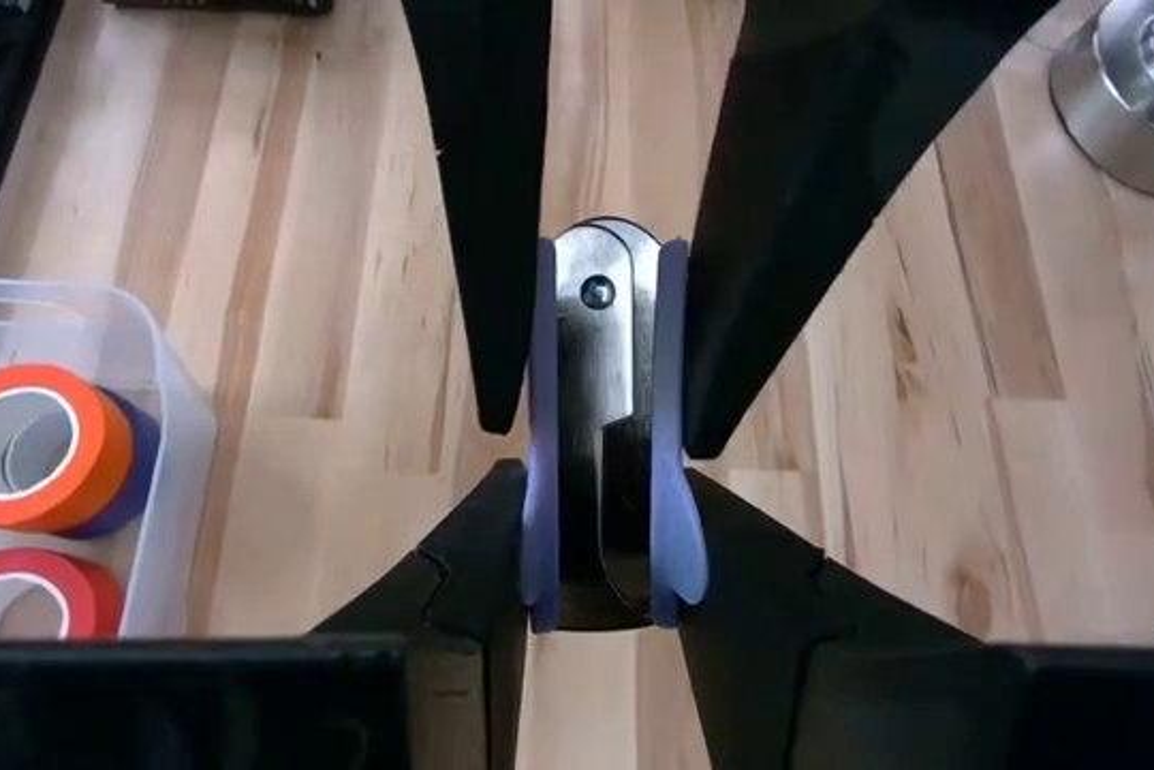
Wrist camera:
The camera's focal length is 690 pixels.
Query: What is the longest measurement of the staple remover in mm? Format: JSON
Result: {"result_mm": 57}
Query: Compute the norm of the vector from the red roll at pixel (7,593) to the orange roll at pixel (37,445). [mm] Format: JSON
Result: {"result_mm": 58}
Query: How wide does the staple remover measure in mm? Format: JSON
Result: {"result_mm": 20}
Query: Which one's nearer, the staple remover or the red roll at pixel (7,593)? Format: JSON
Result: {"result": "staple remover"}
Query: The orange roll at pixel (37,445) — depth in mm? Format: JSON
Result: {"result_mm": 265}
